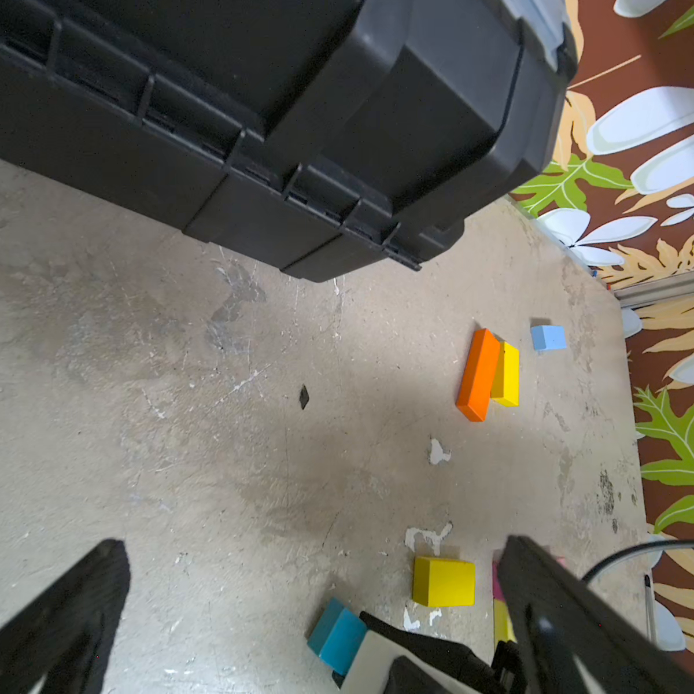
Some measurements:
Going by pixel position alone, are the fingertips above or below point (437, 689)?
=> The fingertips appear above point (437, 689) in the image.
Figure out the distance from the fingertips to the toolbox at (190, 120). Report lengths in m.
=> The gap is 0.139 meters.
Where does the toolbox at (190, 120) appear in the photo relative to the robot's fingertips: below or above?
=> In the photo, the toolbox at (190, 120) is above the robot's fingertips.
